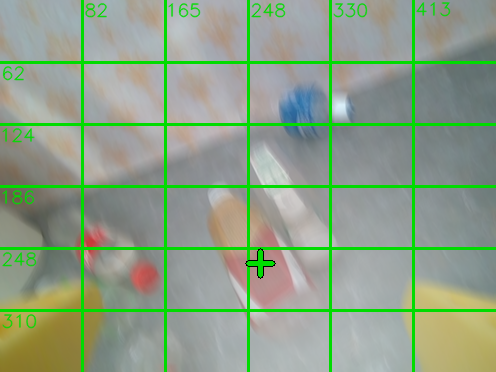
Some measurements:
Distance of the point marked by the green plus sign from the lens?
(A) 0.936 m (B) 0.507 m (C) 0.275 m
(C)
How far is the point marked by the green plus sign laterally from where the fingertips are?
0.008 m to the right.
